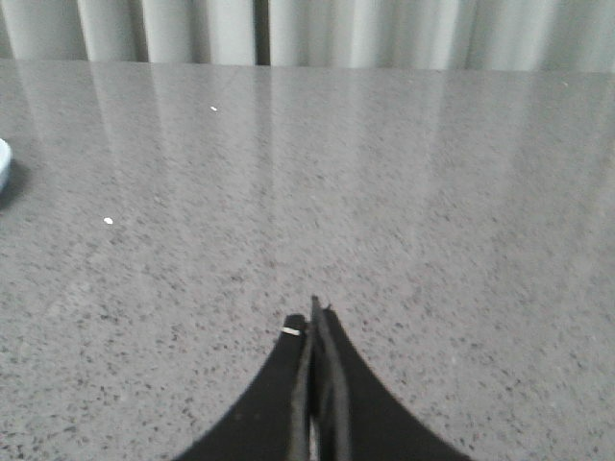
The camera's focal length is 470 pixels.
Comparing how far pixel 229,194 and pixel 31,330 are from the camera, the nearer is pixel 31,330.
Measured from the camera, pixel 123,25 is 675 millimeters away.
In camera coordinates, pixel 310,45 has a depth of 678 millimeters.
